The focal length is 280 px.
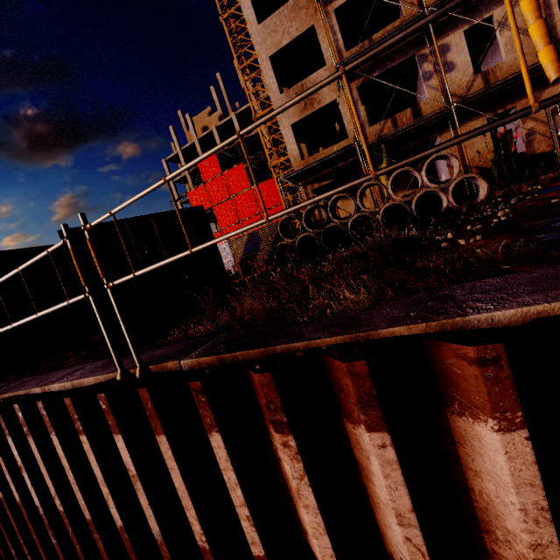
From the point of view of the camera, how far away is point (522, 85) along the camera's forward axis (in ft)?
39.7

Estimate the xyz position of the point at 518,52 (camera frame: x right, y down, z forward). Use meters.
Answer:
(0.91, -0.87, 1.07)

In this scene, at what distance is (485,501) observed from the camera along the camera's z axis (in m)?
1.25

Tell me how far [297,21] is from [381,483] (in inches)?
811

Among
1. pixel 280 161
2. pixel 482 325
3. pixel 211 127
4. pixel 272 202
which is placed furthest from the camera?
pixel 211 127

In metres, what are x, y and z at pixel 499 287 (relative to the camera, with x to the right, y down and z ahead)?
(1.19, 0.04, 1.52)

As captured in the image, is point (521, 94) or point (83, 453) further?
point (521, 94)

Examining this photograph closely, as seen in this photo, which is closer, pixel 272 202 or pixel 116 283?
pixel 116 283

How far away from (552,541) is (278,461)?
127 cm

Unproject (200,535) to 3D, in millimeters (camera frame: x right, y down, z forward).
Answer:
(-569, 1834, 2014)

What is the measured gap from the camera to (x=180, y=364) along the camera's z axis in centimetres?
229

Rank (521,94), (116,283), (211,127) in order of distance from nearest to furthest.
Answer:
(116,283) < (521,94) < (211,127)

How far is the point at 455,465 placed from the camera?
1.32m

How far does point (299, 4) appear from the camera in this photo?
15102 millimetres

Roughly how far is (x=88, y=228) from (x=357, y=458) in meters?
2.54

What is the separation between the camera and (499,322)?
1244mm

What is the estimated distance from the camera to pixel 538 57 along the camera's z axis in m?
9.77

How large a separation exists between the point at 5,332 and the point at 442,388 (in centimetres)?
798

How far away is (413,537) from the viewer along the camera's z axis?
4.35ft

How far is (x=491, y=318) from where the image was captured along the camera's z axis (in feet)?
4.11

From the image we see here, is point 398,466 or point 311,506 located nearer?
point 398,466

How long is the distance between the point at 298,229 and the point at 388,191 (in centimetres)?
856

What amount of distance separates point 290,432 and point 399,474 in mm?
542
